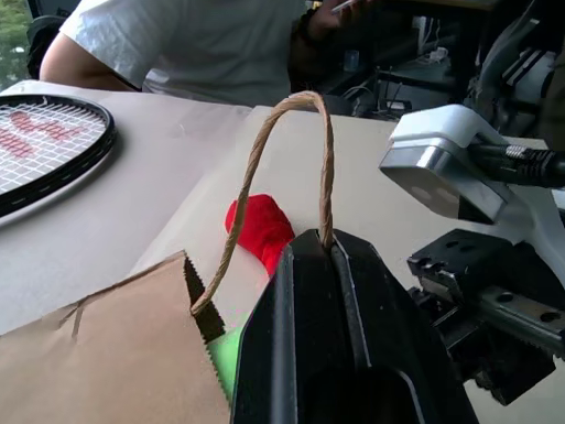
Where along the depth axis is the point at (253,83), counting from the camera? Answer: 845 millimetres.
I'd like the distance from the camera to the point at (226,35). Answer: 784 millimetres.
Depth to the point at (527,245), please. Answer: 157 millimetres.
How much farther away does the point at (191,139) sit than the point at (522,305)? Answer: 369 millimetres.
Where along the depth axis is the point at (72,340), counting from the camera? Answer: 142 millimetres.
